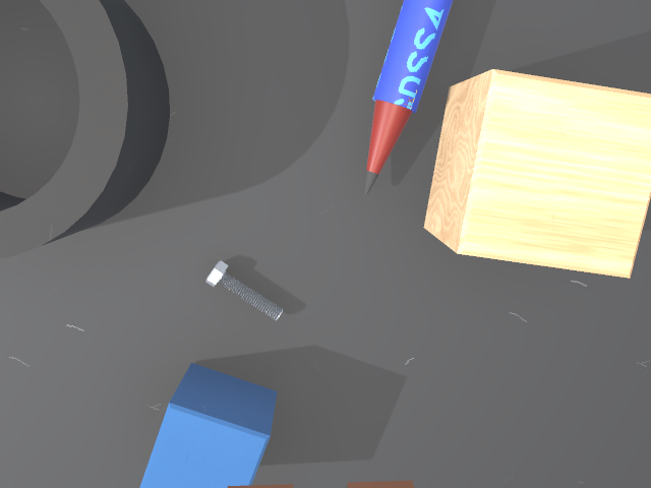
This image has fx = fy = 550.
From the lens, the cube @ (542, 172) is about 16.2 cm away.
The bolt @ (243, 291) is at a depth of 21.6 cm.
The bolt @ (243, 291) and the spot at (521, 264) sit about 11.4 cm from each other.
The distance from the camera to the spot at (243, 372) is 23.0 cm.
